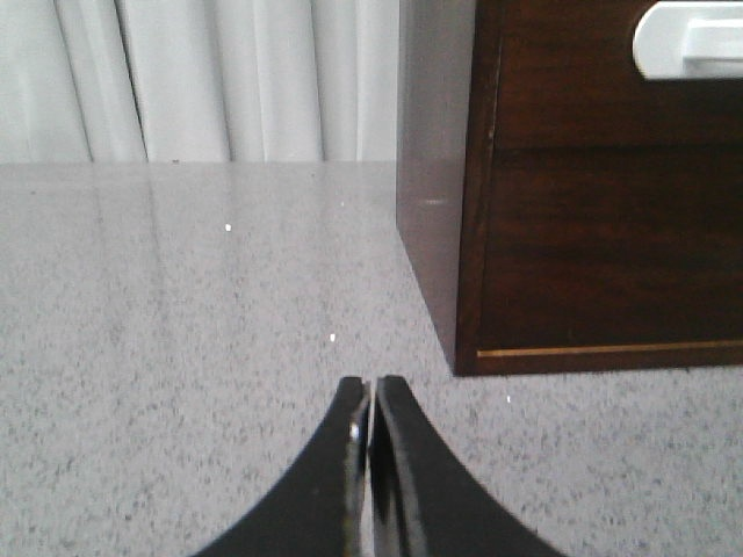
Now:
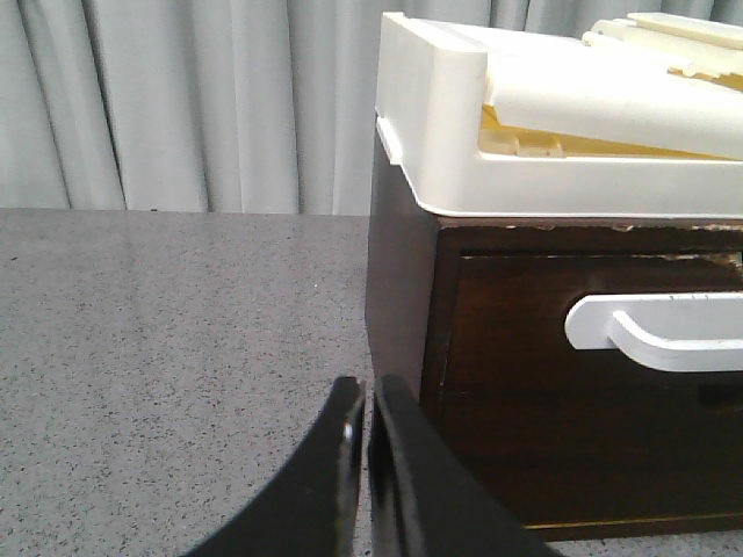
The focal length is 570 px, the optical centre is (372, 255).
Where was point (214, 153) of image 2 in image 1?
[234, 99]
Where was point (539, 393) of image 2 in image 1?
[605, 150]
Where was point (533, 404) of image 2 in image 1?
[598, 165]
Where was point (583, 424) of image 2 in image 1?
[659, 195]
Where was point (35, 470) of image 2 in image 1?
[40, 329]
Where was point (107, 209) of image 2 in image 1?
[128, 161]
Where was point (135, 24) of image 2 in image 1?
out of view
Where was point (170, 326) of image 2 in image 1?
[189, 232]
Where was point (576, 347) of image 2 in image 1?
[647, 76]
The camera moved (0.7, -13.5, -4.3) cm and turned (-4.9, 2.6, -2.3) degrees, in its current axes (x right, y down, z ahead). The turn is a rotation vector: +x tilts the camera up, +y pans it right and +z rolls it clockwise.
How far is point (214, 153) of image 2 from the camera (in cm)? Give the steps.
Same point in image 1: (234, 99)
Lens distortion: small
Corrected for the turn = (234, 99) rotated by (4.9, -2.6, 2.3) degrees = (210, 37)
Parallax in y = 37 - 153 = -116 px
Pixels from centre = 37 - 255 = -218 px
Depth = (focal length * move down - pixels from centre * move ahead) / parallax = (570 * (-13.5) - (-218) * (-4.3)) / (-116) = (-7695 - 937.4) / (-116) = -8632.4 / (-116) = 74.4 cm
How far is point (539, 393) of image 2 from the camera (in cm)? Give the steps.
Same point in image 1: (605, 150)
Lens distortion: small
Corrected for the turn = (605, 150) rotated by (4.9, -2.6, 2.3) degrees = (584, 110)
Parallax in y = 110 - 393 = -283 px
Pixels from centre = 110 - 255 = -145 px
Depth = (focal length * move down - pixels from centre * move ahead) / parallax = (570 * (-13.5) - (-145) * (-4.3)) / (-283) = (-7695 - 623.5) / (-283) = -8318.5 / (-283) = 29.4 cm
